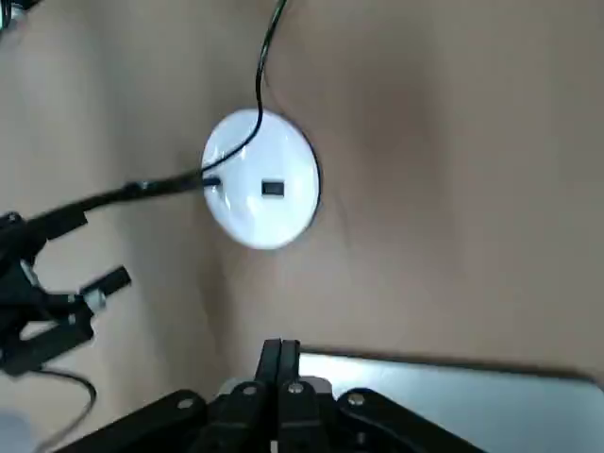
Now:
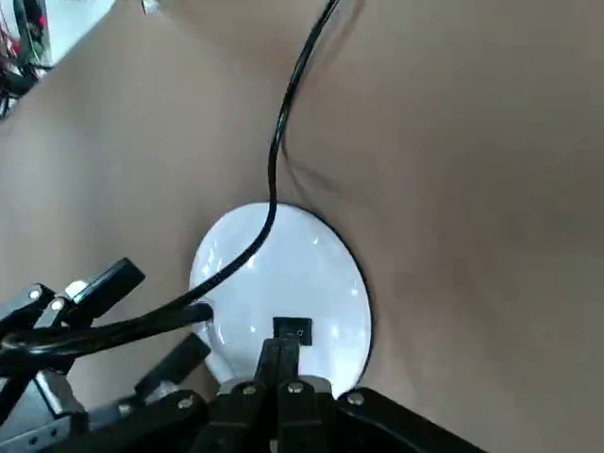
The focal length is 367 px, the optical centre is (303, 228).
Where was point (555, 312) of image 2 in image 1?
[411, 174]
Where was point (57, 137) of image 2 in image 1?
[74, 48]
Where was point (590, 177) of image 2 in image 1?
[432, 101]
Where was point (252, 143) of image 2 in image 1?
[244, 67]
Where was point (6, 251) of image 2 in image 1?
[32, 147]
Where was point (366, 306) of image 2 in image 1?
[315, 174]
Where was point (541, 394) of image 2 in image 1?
[401, 216]
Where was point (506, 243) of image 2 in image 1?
[391, 136]
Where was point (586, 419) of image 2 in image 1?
[419, 226]
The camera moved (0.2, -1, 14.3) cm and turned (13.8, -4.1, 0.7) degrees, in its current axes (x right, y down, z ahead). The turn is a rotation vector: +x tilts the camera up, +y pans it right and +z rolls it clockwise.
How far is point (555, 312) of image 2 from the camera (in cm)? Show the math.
Match in image 1: (411, 174)
Lens distortion: small
Corrected for the turn = (411, 174) rotated by (-13.8, 4.1, -0.7) degrees = (439, 261)
Shift in x = 439 - 555 = -116 px
Pixels from centre = 439 - 303 = 136 px
Depth = (focal length * move right - pixels from centre * move ahead) / shift = (367 * 0.2 - 136 * 14.3) / (-116) = (73.4 - 1944.8) / (-116) = -1871.4 / (-116) = 16.1 cm
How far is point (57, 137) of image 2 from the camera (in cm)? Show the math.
Match in image 1: (74, 48)
Lens distortion: small
Corrected for the turn = (74, 48) rotated by (-13.8, 4.1, -0.7) degrees = (124, 155)
Shift in x = 124 - 57 = 67 px
Pixels from centre = 124 - 303 = -179 px
Depth = (focal length * move right - pixels from centre * move ahead) / shift = (367 * 0.2 - (-179) * 14.3) / 67 = (73.4 - (-2559.7)) / 67 = 2633.1 / 67 = 39.3 cm
